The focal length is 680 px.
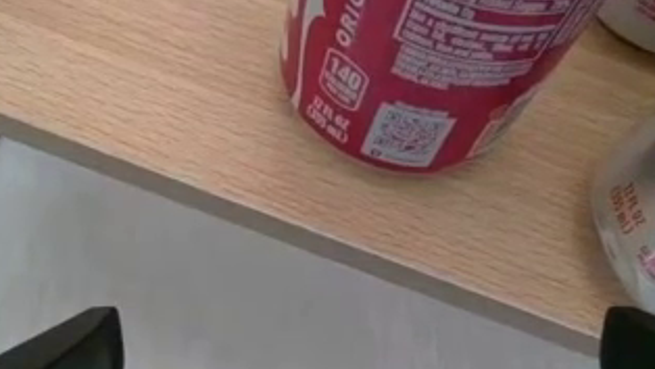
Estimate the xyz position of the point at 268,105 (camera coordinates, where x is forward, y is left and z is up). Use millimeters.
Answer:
(182, 16, 21)

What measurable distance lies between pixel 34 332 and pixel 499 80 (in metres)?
0.228

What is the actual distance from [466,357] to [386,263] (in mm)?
169

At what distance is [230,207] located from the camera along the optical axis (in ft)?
0.554

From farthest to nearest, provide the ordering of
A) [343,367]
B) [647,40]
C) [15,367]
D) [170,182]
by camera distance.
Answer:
[343,367] → [647,40] → [170,182] → [15,367]

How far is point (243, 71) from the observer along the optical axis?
18.6 centimetres

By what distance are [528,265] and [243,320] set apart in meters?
0.163

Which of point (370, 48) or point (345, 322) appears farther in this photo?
point (345, 322)

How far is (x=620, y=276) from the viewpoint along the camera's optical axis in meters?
0.168

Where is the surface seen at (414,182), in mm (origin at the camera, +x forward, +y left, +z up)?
(180, -23, 0)

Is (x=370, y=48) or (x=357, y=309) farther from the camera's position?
(x=357, y=309)

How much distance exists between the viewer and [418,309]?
1.068ft

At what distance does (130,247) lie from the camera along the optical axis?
12.22 inches

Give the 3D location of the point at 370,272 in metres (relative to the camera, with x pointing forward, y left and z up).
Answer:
(0.174, -0.011, -0.023)

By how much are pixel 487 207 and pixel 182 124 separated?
83 mm

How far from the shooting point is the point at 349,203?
17.3cm

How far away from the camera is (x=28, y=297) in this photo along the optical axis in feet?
0.945

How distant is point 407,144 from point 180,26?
7.4 centimetres

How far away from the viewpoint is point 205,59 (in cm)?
18.6

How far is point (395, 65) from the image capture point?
0.475ft

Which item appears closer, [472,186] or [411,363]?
[472,186]

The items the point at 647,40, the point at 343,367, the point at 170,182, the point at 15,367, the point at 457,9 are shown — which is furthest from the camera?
the point at 343,367

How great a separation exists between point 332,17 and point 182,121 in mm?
50
